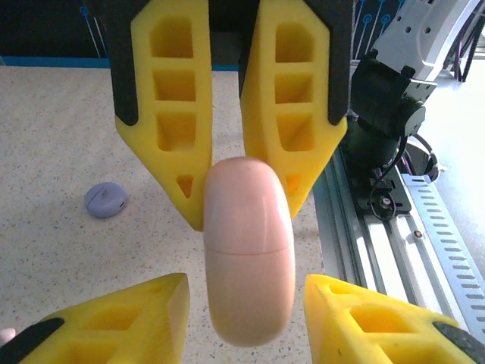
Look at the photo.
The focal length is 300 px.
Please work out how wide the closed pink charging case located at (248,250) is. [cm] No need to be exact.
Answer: 2
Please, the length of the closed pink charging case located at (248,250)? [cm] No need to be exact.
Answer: 5
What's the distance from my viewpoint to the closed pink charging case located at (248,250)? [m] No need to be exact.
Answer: 0.06
